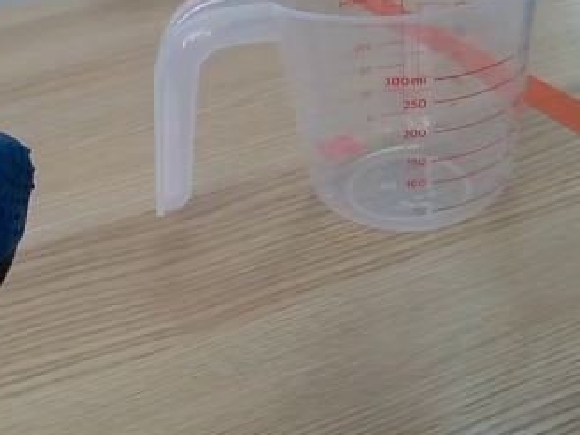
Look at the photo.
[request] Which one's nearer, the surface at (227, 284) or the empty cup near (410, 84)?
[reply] the empty cup near (410, 84)
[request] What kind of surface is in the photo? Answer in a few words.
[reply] A light wood-grain surface
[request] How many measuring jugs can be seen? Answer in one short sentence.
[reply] There is one measuring jug.
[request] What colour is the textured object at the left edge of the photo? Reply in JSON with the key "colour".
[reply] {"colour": "blue"}
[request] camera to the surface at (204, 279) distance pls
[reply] 9.7 inches
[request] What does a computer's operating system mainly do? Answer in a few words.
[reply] Manages hardware and runs programs
